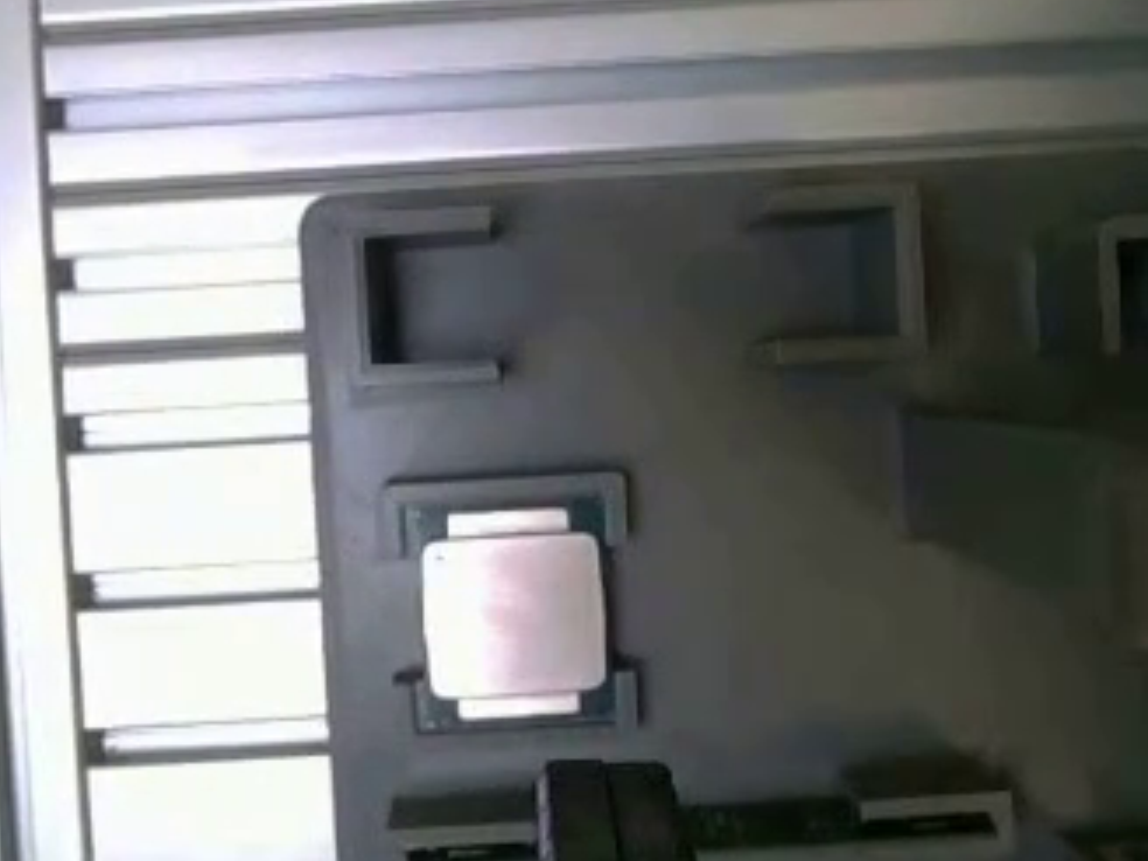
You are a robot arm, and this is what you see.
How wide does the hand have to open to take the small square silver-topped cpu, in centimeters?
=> 4.1
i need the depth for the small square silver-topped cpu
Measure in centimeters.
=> 31.8
